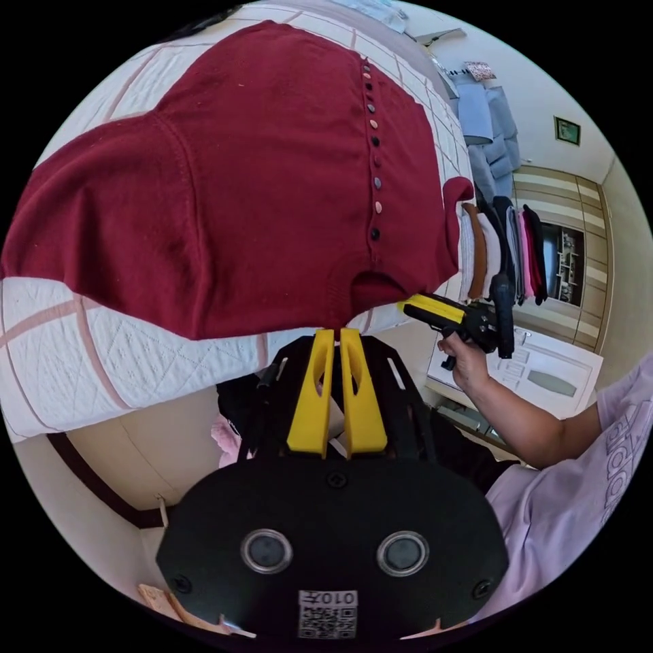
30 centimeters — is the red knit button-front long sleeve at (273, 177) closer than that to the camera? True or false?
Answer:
True.
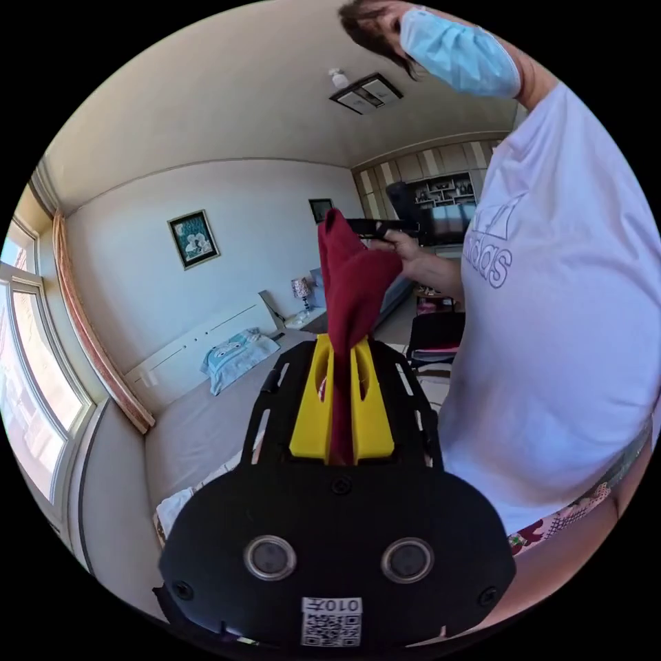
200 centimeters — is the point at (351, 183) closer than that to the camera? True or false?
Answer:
False.
